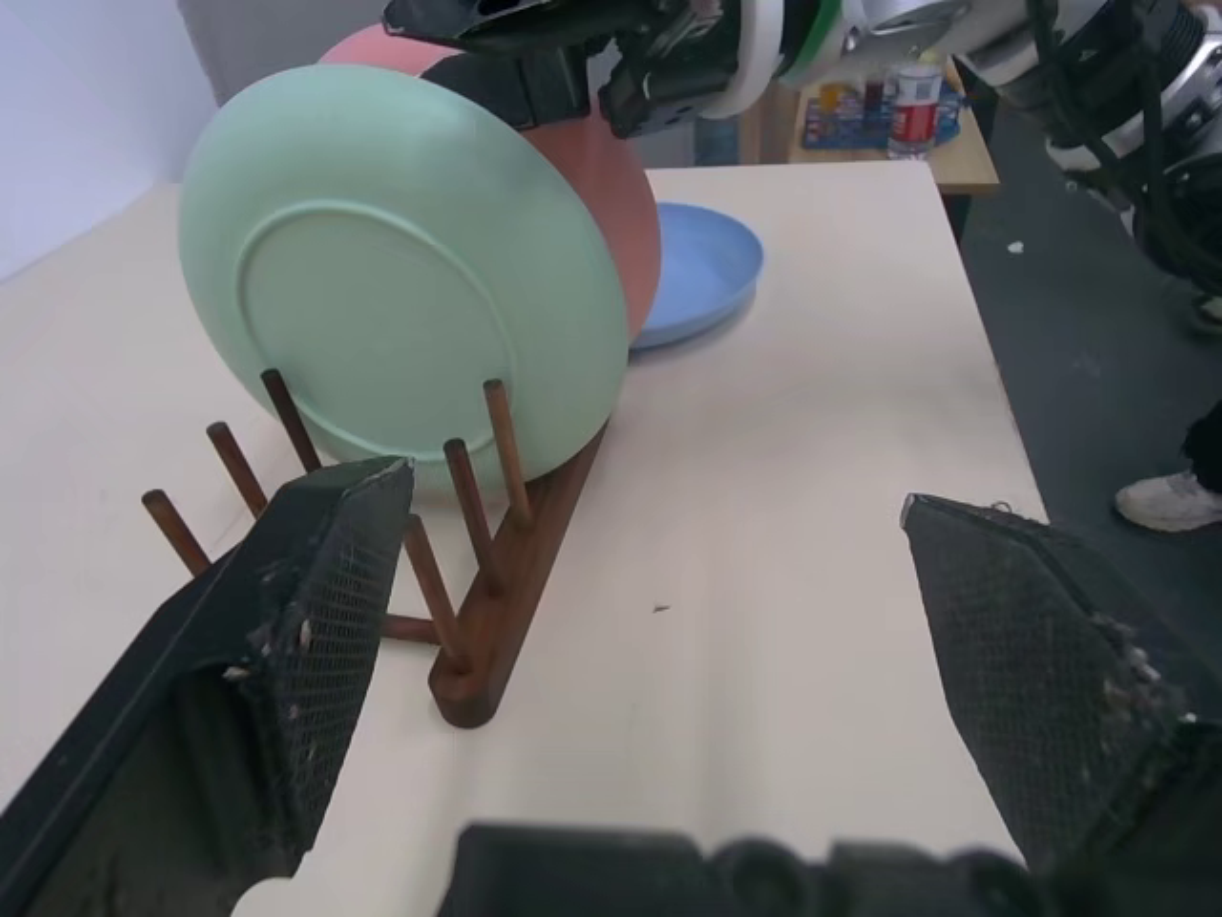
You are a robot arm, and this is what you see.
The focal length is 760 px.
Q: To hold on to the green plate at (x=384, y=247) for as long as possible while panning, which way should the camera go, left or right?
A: Left.
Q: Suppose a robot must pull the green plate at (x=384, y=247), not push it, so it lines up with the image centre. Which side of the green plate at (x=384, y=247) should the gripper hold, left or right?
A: Right.
